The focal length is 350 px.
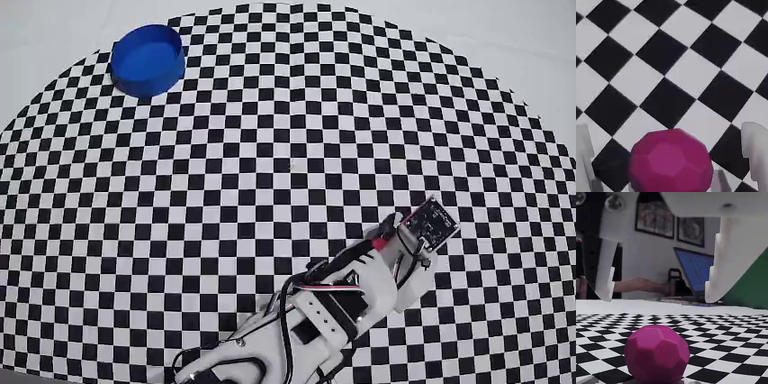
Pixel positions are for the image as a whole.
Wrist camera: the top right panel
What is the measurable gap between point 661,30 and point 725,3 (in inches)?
1.55

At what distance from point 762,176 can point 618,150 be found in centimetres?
8.3

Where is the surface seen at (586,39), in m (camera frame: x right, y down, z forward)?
(-0.047, -0.030, 0.183)

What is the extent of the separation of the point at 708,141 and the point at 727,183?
2.2 centimetres

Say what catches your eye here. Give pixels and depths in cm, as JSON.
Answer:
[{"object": "pink ball", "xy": [671, 170], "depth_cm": 12.3}]

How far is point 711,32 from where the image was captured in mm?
181

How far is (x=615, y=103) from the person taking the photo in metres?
0.17

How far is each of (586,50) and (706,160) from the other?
0.09 meters

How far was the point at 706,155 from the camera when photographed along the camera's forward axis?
0.13 meters

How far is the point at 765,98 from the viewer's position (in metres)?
0.17

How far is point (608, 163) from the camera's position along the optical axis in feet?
0.51

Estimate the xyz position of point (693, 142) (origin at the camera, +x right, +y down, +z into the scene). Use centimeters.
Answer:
(0.8, 1.8, 13.3)

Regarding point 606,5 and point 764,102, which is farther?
point 606,5

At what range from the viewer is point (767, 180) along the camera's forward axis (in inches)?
3.47

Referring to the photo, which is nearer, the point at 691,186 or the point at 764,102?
the point at 691,186

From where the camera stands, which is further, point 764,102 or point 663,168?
point 764,102

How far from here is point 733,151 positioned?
6.13 inches

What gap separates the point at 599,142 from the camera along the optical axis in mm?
161
